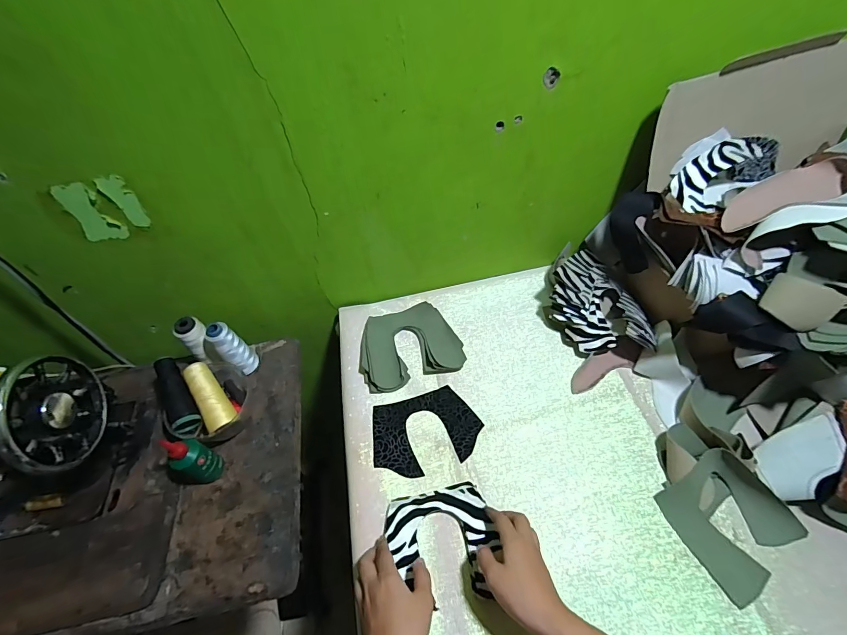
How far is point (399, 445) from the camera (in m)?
0.577
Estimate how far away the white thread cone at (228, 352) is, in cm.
63.6
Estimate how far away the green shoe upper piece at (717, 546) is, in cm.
46.2
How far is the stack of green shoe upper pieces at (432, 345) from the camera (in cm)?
65.7
